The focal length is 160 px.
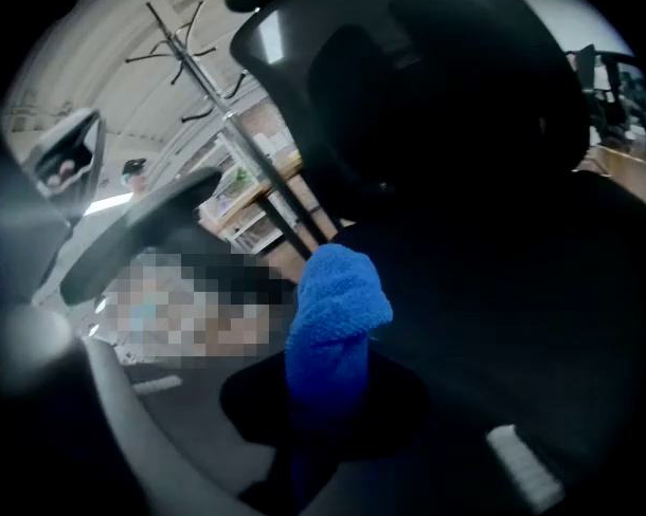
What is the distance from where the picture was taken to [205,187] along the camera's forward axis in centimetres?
17.8

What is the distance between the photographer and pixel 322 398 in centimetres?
6.6

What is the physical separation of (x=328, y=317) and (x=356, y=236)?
0.730 ft

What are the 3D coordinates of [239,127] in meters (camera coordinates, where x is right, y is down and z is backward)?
(-0.260, -0.403, -0.385)

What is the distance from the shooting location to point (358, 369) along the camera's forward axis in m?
0.070

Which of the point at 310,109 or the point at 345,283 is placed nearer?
the point at 345,283

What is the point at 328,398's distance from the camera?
6.6cm

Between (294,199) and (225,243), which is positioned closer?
(225,243)

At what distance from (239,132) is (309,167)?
36.0cm

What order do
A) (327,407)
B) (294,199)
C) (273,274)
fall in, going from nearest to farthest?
(327,407), (273,274), (294,199)

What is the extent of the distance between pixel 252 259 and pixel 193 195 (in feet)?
0.391

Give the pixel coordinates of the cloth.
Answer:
(333, 318)

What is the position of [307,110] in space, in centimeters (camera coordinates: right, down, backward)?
(-2.5, -22.3, -19.2)

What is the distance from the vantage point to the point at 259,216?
274.7cm

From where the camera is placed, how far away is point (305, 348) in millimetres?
70

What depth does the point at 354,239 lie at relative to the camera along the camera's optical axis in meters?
0.271

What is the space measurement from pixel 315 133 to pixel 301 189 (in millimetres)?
2691

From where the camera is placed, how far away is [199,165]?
6.334 ft
